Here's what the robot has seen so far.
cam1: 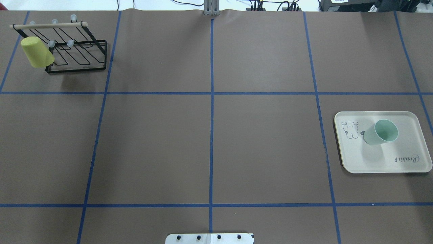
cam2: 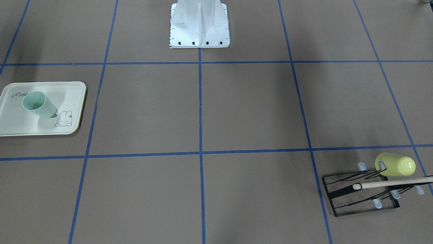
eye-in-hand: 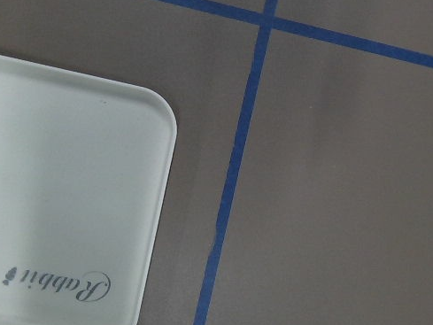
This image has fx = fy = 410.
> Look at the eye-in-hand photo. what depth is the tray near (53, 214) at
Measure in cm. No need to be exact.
35 centimetres
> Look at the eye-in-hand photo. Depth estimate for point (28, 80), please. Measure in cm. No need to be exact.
34 centimetres
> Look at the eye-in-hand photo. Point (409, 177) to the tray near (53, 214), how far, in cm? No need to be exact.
31 centimetres
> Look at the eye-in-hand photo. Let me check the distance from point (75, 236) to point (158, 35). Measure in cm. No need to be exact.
18 centimetres
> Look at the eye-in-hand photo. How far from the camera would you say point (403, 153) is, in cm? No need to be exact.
36 centimetres
